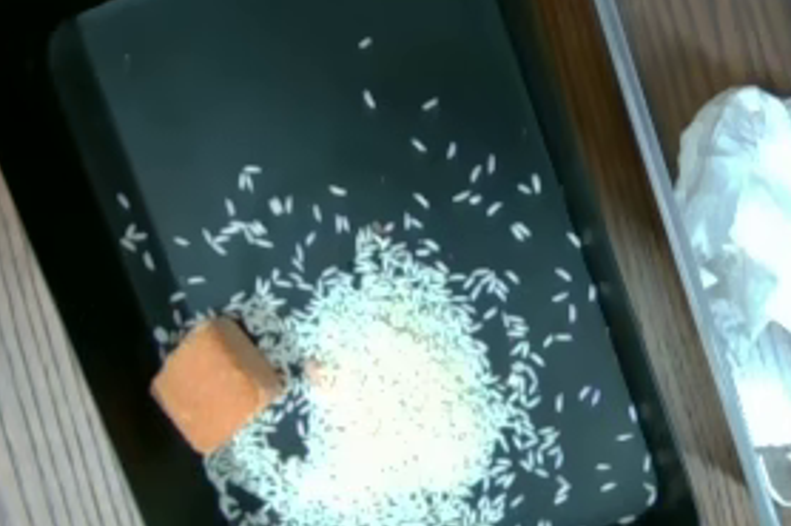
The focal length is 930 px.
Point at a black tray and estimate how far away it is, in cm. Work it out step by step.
Location: (169, 66)
Edge pixels: (85, 376), (585, 177)
Span in the image = sqrt((585 - 85)^2 + (376 - 177)^2) = 538 px
Actual span ≈ 19.1 cm
Distance = focal length * actual span / span in the image = 930 * 19.1 / 538 = 33.0 cm
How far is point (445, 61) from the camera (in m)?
0.330
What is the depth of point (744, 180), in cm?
26.1
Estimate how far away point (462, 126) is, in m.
0.333
